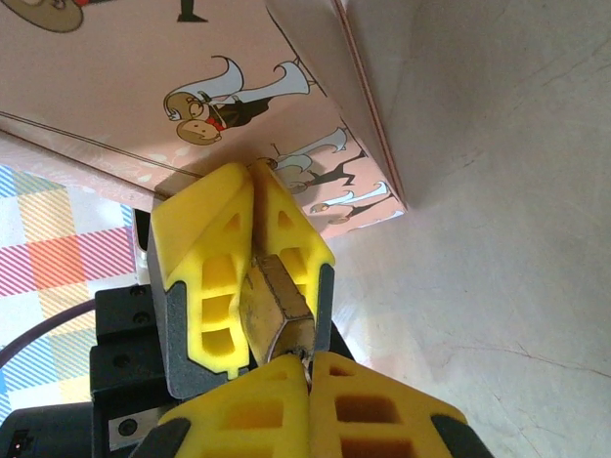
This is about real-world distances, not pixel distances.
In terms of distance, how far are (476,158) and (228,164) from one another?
0.103 meters

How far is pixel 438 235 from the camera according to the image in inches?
8.10

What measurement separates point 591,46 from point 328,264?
0.312ft

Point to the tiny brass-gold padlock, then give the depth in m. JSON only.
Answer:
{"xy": [275, 310], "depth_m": 0.098}

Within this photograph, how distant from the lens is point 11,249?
0.689 meters

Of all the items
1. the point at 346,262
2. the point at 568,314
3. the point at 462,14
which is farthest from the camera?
the point at 346,262

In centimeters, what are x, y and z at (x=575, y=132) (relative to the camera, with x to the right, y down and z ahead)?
(7.7, -2.8, 10.9)

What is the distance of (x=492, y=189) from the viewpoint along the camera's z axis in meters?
0.153

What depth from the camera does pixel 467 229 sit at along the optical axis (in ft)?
0.576

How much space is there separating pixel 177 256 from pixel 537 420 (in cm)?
15.0

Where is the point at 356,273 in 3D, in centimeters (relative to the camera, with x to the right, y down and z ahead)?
(5.4, 4.8, 40.9)

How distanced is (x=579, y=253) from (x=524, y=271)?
2.8 cm

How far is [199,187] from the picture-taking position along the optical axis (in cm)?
12.0

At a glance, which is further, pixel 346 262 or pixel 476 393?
pixel 346 262

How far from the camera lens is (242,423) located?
0.072 meters

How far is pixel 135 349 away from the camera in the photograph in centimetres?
14.7

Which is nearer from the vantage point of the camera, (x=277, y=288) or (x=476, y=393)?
(x=277, y=288)

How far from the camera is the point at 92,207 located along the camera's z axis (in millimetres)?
702
